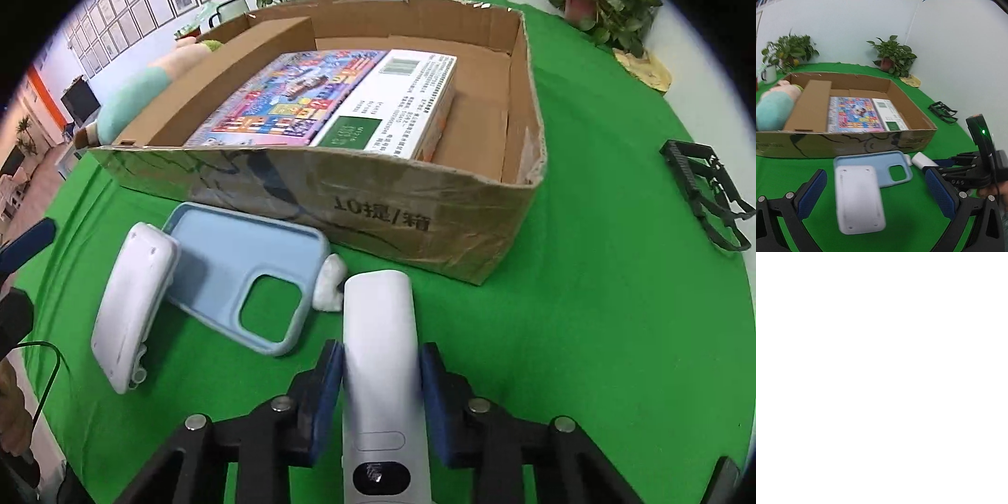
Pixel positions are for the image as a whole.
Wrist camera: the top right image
Query: If I'm looking through this camera, how far away is the cardboard box at (840, 143)?
Result: Close to 0.186 metres.
Query: I want to know how far point (833, 49) is from point (953, 81).
Result: Approximately 1.009 metres.
Query: At what distance from the camera does the white handheld fan at (923, 160) appear?
Result: Close to 0.241 metres.
Query: Next, the distance between the white handheld fan at (923, 160) and the plush toy at (774, 108).
Result: 0.313 metres
